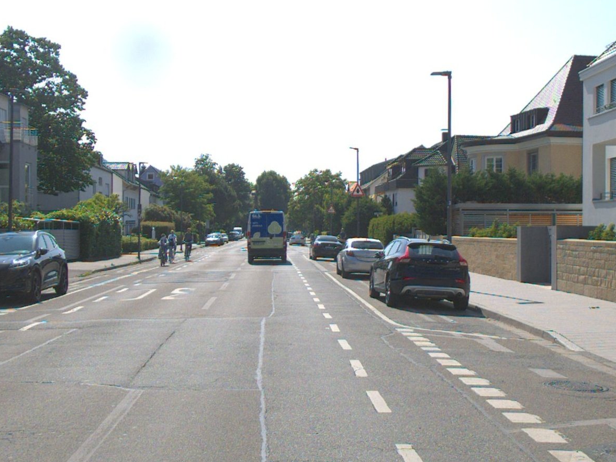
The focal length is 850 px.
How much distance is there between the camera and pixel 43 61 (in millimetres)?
58511

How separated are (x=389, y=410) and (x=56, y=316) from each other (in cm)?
1043

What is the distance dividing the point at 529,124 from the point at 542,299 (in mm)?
36640

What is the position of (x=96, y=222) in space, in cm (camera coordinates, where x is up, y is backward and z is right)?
(43, -4718, -1185)

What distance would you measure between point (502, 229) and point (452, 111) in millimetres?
7971

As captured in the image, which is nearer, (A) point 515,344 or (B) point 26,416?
(B) point 26,416

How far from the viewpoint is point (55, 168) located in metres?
58.3

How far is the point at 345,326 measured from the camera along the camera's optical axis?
46.3 feet

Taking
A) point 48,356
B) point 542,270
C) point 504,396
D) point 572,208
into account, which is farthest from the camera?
point 572,208

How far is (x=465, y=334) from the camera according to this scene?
44.6ft

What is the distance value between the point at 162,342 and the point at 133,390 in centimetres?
359

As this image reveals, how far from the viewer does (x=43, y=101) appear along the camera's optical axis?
5581cm

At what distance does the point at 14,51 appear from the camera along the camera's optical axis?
57.5m

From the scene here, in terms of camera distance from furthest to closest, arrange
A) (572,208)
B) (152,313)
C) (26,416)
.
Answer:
(572,208), (152,313), (26,416)

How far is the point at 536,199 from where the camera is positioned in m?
40.1

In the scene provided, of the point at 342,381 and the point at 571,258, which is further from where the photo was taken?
the point at 571,258

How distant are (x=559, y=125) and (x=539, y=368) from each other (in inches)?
1671

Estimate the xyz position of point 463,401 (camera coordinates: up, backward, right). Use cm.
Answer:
(-153, -798, 147)

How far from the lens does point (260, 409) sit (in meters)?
7.54

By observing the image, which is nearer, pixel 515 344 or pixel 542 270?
pixel 515 344

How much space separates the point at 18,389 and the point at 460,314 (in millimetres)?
10780

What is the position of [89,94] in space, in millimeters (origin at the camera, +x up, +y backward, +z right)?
(9220, -59950, -15560)

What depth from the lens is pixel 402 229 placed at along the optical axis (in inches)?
1926
